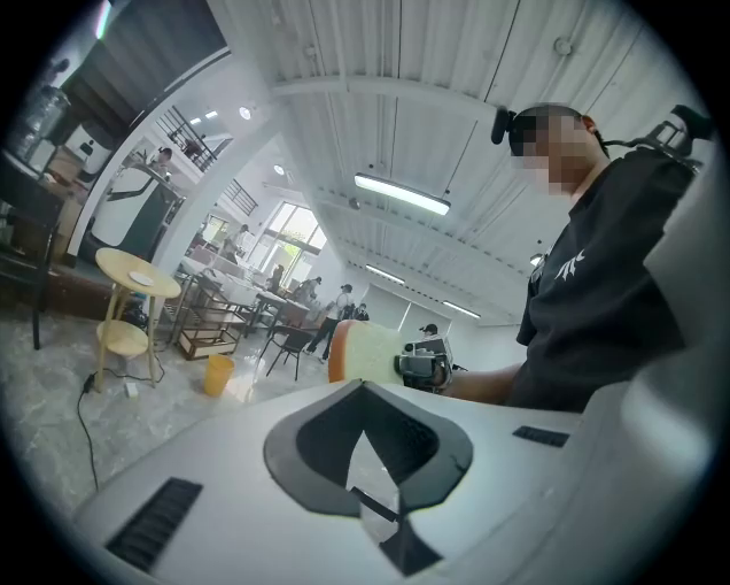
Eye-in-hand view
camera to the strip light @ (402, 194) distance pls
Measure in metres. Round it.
I'd say 1.72 metres.
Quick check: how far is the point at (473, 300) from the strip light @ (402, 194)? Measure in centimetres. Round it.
Around 327 centimetres.
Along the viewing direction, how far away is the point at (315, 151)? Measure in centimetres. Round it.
Roughly 191 centimetres.
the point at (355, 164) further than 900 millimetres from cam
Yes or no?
Yes
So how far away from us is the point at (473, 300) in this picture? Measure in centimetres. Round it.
Depth: 378 centimetres.
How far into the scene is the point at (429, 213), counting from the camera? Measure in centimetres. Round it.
About 221 centimetres from the camera.
